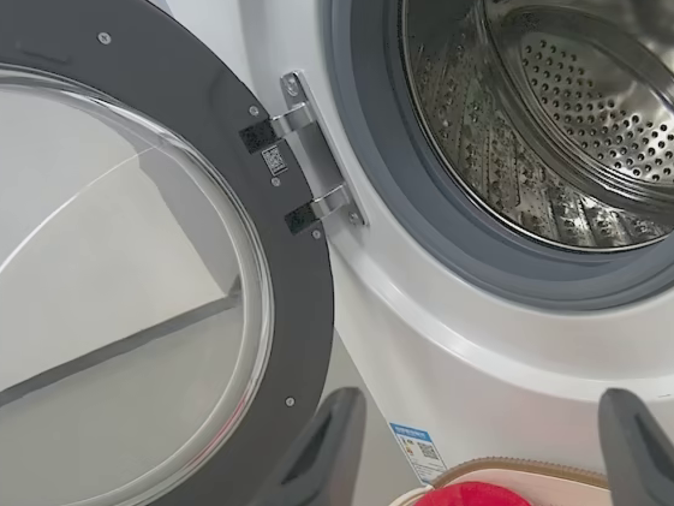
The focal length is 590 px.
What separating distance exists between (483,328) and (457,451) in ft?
0.598

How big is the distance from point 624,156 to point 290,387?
438 millimetres

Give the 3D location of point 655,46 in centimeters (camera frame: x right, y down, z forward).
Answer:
(32.2, -21.5, 56.8)

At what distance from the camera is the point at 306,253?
51.7 centimetres

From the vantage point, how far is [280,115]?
0.489 metres

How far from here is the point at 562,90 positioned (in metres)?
0.639

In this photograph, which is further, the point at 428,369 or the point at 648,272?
the point at 428,369

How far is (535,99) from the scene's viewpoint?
2.162 ft

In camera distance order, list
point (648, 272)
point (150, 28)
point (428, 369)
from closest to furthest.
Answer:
point (648, 272) < point (150, 28) < point (428, 369)

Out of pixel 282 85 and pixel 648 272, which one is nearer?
pixel 648 272

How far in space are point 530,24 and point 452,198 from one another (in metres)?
0.264

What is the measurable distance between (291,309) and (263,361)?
1.89 inches

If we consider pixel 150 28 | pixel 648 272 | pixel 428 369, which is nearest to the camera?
pixel 648 272

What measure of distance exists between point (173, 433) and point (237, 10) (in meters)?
0.322

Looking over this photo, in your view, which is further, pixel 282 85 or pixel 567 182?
pixel 567 182

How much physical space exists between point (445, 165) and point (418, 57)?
0.319 feet

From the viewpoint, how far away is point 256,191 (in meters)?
0.491

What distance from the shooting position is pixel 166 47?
447mm

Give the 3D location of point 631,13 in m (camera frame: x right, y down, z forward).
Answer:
(0.293, -0.244, 0.566)

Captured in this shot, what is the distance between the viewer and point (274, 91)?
51.5 centimetres

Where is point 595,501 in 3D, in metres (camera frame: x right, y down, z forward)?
(0.213, 0.209, 0.447)

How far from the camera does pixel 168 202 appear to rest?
0.460 metres

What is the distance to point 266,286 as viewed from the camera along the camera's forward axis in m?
0.497
